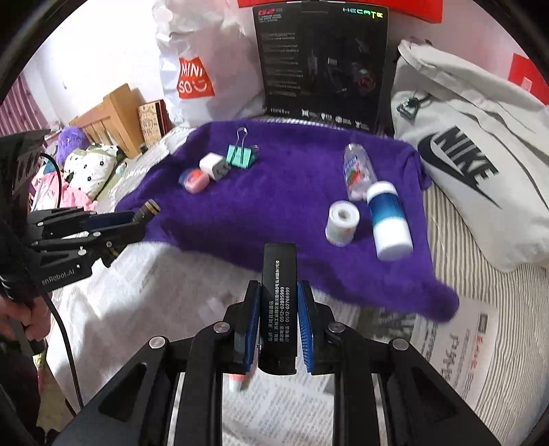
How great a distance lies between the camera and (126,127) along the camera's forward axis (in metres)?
0.60

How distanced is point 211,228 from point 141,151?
22.18 inches

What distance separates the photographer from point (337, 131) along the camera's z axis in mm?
263

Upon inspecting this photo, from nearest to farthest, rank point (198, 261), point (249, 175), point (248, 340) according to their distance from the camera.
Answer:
point (248, 340)
point (198, 261)
point (249, 175)

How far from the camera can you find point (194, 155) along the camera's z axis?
29.2 centimetres

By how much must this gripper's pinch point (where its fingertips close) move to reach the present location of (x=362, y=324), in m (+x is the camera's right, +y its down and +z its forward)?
(0.071, 0.042, 0.031)

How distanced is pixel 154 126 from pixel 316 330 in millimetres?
852

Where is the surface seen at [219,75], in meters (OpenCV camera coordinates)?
(-0.099, -0.261, 0.266)

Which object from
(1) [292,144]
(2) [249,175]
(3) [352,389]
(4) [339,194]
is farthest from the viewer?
(1) [292,144]

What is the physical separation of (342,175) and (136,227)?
0.24 meters

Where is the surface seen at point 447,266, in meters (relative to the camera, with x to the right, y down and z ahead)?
(0.187, 0.037, 0.177)

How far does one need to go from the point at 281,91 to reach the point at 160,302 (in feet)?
1.23

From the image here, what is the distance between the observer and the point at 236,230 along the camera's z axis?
0.733 feet

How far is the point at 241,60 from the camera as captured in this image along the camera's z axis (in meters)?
0.27

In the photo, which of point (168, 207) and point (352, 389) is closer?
point (352, 389)

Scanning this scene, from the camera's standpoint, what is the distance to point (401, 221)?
6.62 inches

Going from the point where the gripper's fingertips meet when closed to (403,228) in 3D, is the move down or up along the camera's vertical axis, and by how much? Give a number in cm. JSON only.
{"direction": "up", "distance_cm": 4.1}

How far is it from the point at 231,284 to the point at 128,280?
0.14 meters

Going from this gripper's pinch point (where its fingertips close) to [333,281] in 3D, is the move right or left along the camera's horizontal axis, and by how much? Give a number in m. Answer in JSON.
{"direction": "right", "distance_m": 0.042}

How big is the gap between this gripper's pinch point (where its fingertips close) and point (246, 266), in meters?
0.08

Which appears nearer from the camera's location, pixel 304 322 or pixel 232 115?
pixel 304 322

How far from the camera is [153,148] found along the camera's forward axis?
1.232 ft

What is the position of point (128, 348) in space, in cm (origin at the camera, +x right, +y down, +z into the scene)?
(-15.9, 12.1, 15.6)

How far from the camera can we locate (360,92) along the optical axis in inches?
10.21

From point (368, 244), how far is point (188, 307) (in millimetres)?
188

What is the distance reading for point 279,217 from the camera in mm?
227

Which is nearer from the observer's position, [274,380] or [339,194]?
[274,380]
